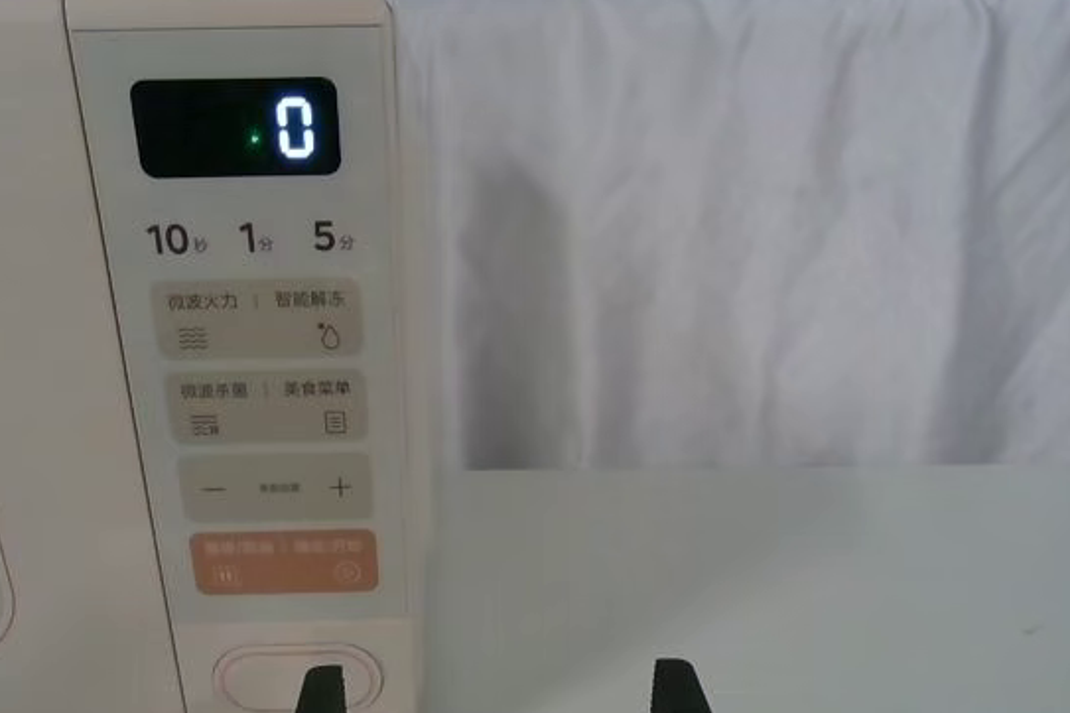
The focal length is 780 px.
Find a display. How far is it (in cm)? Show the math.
Position in the image: (198, 127)
Endpoints: (137, 129), (338, 125)
Apparent span = √((338 − 137)² + (129 − 125)²) = 201 px
True span ≈ 5.2 cm
Distance = focal length × true span ÷ apparent span = 780 × 5.2 ÷ 201 = 20.2 cm
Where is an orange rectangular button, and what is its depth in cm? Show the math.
Position in the image: (330, 560)
Endpoints: (194, 563), (377, 560)
Apparent span = √((377 − 194)² + (563 − 560)²) = 183 px
True span ≈ 5.9 cm
Distance = focal length × true span ÷ apparent span = 780 × 5.9 ÷ 183 = 25.1 cm
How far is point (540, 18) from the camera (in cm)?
49.7
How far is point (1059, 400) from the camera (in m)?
0.575
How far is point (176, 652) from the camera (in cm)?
26.1
